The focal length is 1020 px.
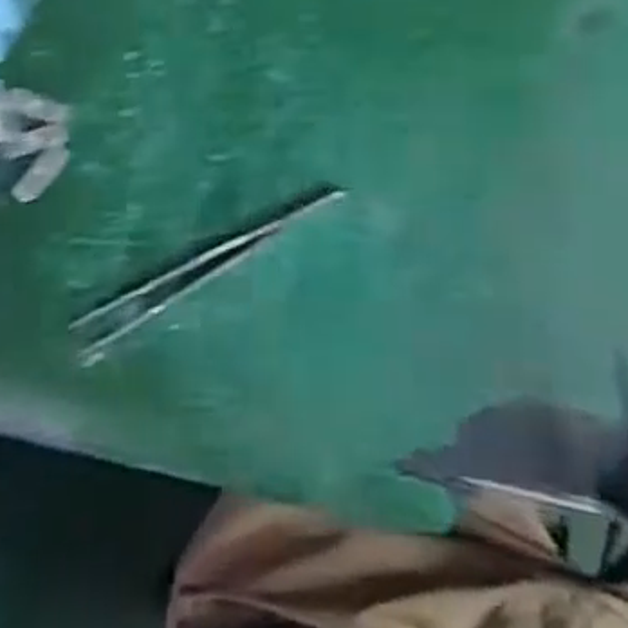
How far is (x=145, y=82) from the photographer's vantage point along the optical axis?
40.4 cm

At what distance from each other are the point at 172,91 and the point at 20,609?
0.419 m

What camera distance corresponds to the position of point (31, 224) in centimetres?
40.9

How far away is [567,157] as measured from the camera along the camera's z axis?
15.38 inches

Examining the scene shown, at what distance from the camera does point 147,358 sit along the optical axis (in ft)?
1.357

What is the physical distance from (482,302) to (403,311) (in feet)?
0.099

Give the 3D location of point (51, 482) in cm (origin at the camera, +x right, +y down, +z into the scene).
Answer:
(-17.6, 11.1, 69.7)

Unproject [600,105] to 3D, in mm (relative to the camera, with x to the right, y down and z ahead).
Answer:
(107, -79, 386)

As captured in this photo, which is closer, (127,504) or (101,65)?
(101,65)

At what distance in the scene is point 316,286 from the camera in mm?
403

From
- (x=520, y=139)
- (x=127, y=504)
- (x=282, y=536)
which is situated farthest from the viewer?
(x=127, y=504)

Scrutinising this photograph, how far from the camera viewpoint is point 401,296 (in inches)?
15.83

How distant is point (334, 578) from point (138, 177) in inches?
9.69

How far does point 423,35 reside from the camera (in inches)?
15.33

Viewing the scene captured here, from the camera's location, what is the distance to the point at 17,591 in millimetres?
686

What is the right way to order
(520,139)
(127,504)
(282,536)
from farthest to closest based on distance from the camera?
(127,504), (282,536), (520,139)

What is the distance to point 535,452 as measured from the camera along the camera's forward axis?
403mm

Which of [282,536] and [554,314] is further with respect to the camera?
[282,536]

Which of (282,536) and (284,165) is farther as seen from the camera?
(282,536)

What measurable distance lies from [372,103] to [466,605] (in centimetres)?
28.1

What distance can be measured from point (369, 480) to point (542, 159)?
5.43 inches

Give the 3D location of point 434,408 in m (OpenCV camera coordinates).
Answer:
(0.045, 0.034, 0.403)

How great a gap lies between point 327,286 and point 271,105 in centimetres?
7.5
